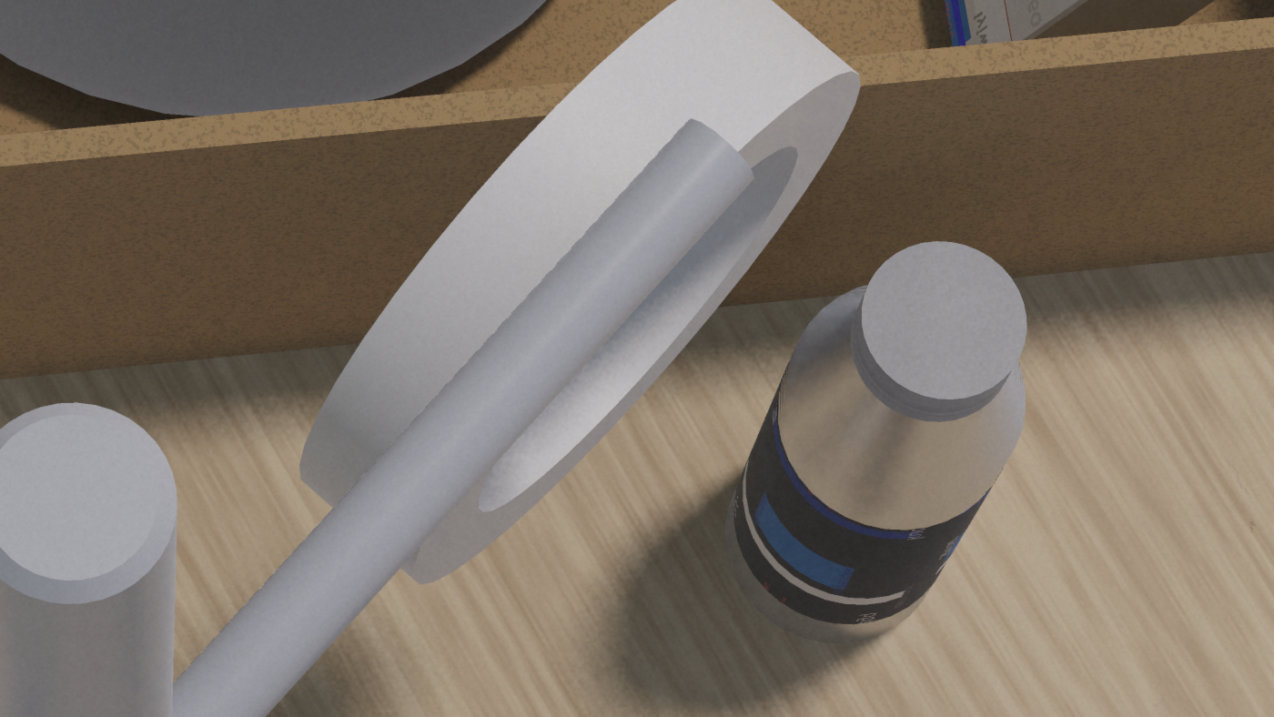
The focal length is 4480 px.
How far into the scene is the bottle @ 880,444, counting from the camera (centimetres)? Reply in plain English.
The bottle @ 880,444 lies at roughly 82.0 cm from the camera.

Can you tell how far the point at 116,654 is from the camera (centimetres)? Reply in plain English.
The depth of the point at 116,654 is 49.4 cm.

Distance of the point at 248,269 from the lens (centimetres)? Reply in plain English.
The estimated depth of the point at 248,269 from the camera is 88.1 cm.

Please compare the point at 636,277 and the point at 124,126 and say which is nearer to the camera. Reply in plain English.
When the point at 636,277 and the point at 124,126 are compared by distance to the camera, the closer is the point at 636,277.

Let me know the depth of the point at 37,186. [centimetres] Reply in plain English.
The point at 37,186 lies at roughly 82.2 cm from the camera.

What depth does the camera see the point at 866,23 at (centimetres)? Reply in plain English.
The camera sees the point at 866,23 at a depth of 96.5 cm.

